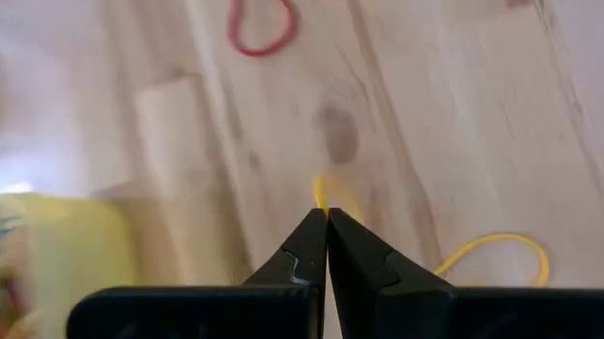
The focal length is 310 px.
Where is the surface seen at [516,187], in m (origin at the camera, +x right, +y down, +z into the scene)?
(0.105, 0.009, 0.151)

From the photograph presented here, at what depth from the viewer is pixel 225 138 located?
6.86 inches

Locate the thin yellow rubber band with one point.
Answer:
[495, 250]

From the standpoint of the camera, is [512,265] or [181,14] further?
[181,14]

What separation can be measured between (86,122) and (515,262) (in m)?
0.25

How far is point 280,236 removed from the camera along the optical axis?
0.17m

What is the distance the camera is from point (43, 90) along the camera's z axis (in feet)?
0.63

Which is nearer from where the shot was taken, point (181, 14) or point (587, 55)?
point (587, 55)

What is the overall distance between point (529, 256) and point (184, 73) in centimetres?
20.5

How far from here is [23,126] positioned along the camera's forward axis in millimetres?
194

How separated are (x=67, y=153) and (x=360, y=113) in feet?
0.58

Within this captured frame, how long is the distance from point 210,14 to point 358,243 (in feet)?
0.53

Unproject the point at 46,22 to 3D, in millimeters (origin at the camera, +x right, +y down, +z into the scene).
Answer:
(-159, -92, 195)

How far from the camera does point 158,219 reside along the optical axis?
0.582ft

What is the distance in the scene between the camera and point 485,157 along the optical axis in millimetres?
154

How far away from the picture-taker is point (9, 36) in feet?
0.65

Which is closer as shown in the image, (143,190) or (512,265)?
(512,265)

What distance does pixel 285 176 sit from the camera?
6.62 inches
